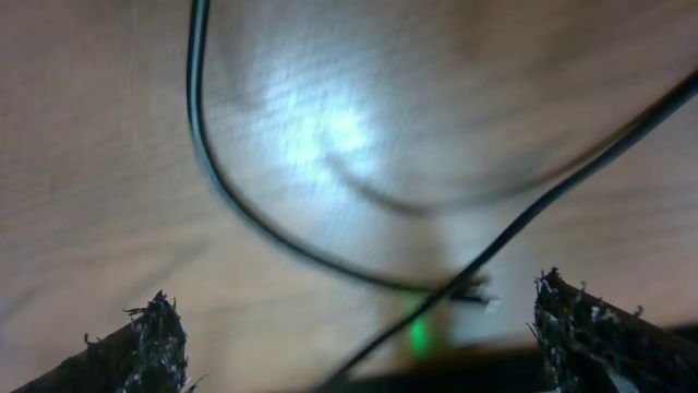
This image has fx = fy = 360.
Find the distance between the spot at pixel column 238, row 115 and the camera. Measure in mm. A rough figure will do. 124
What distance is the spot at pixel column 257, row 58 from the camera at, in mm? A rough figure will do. 111
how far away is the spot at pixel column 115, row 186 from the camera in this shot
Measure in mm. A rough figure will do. 144
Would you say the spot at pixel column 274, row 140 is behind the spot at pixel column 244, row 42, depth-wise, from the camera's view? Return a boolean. True
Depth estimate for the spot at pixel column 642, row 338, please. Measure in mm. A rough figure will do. 61
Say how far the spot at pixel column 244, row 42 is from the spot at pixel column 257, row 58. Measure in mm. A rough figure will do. 6
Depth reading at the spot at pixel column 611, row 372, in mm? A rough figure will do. 62
